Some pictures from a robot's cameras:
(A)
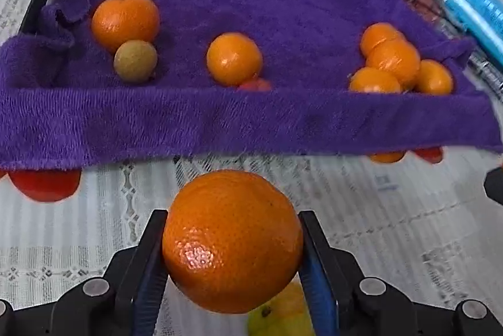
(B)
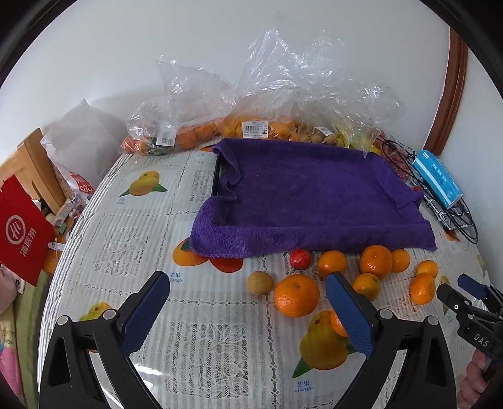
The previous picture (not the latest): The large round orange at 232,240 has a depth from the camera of 87 millimeters.
